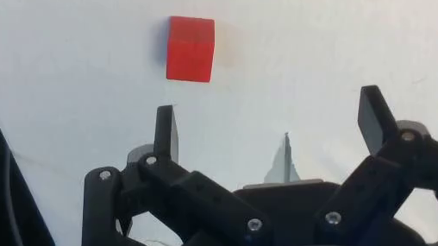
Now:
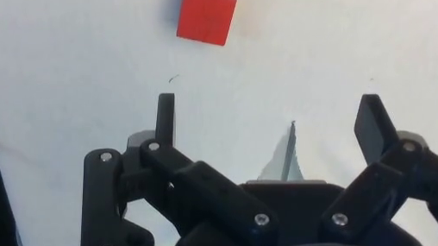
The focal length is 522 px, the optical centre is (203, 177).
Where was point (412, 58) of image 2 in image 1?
[389, 67]
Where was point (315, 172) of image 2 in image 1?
[313, 172]
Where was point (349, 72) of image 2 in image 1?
[332, 86]
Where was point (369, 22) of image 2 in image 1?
[343, 42]
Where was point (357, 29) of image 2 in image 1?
[333, 49]
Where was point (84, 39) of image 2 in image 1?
[88, 83]
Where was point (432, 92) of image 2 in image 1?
[413, 95]
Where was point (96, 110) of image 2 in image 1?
[108, 140]
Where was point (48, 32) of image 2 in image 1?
[57, 81]
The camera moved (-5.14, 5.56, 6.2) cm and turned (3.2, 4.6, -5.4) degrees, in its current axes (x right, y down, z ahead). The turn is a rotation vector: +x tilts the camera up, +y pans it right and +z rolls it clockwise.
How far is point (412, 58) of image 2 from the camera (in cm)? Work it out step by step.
In image 1: (389, 67)
Lens distortion: small
Corrected for the turn = (389, 67) rotated by (-3.2, -4.6, 5.4) degrees = (349, 115)
Parallax in x = 349 − 412 = -63 px
Pixels from centre = 349 − 203 = 146 px
Depth = (focal length × move right − pixels from centre × move ahead) / parallax = (522 × (-5.14) − 146 × 6.2) / (-63) = (-2683.08 − 905.2) / (-63) = -3588.28 / (-63) = 57.0 cm
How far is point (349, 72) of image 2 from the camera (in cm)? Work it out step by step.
In image 1: (332, 86)
Lens distortion: small
Corrected for the turn = (332, 86) rotated by (-3.2, -4.6, 5.4) degrees = (294, 127)
Parallax in x = 294 − 349 = -55 px
Pixels from centre = 294 − 203 = 91 px
Depth = (focal length × move right − pixels from centre × move ahead) / parallax = (522 × (-5.14) − 91 × 6.2) / (-55) = (-2683.08 − 564.2) / (-55) = -3247.28 / (-55) = 59.0 cm
